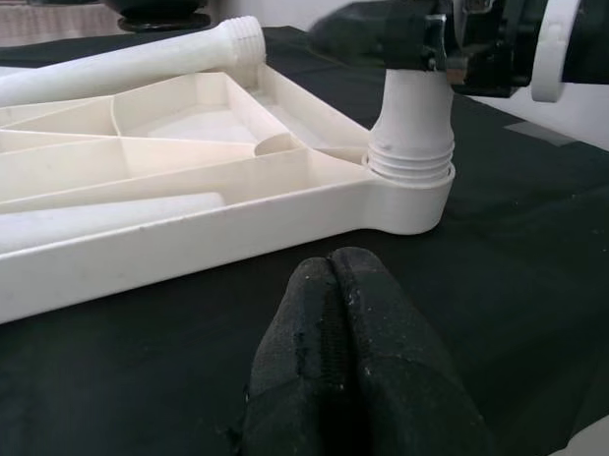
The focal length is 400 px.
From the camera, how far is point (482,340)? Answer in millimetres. 201 millimetres
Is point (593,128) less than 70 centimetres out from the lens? yes
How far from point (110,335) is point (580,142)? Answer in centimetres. 47.1 centimetres
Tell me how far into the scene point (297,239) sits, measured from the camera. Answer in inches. 9.5 inches
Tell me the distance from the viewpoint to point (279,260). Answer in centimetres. 24.4 centimetres
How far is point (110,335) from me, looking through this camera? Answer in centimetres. 19.7 centimetres
